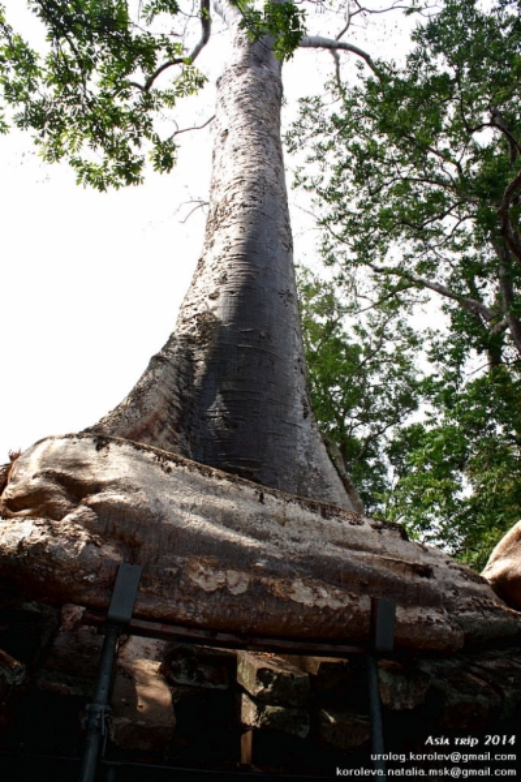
Does the stone block at (141,708) fit in 0.69 m of space side to side? True or false? True
Set the gripper width for the metal pipe at (375,718): how wide is it? Tell me briefly. About 0.05 m, judging by the image.
What depth does the camera see the metal pipe at (375,718) at? Answer in a sentence. The depth is 4.54 m.
What is the Euclidean distance between the stone block at (141,708) and the metal pipe at (375,718)? Tell me briefly. Around 1.41 m.
distance camera the stone block at (141,708)
Answer in a sentence. It's roughly 4.84 m from the lens.
